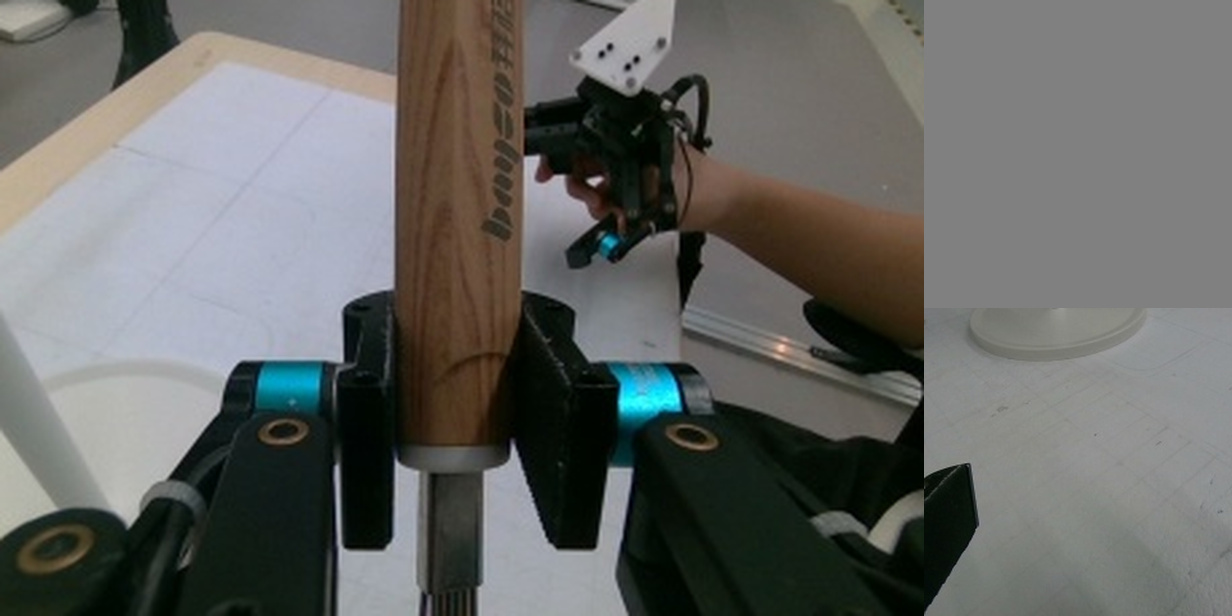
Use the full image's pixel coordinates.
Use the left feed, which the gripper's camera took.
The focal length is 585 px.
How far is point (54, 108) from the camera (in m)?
1.640
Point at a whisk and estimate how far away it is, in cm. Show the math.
Location: (460, 219)
Opposite edges: (396, 314), (519, 314)
Size in pixels = 519 - 396 = 123 px
Actual size ≈ 2.0 cm
Depth = focal length × actual size / size in pixels = 585 × 2.0 / 123 = 9.5 cm
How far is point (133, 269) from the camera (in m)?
0.429
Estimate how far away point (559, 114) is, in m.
0.430
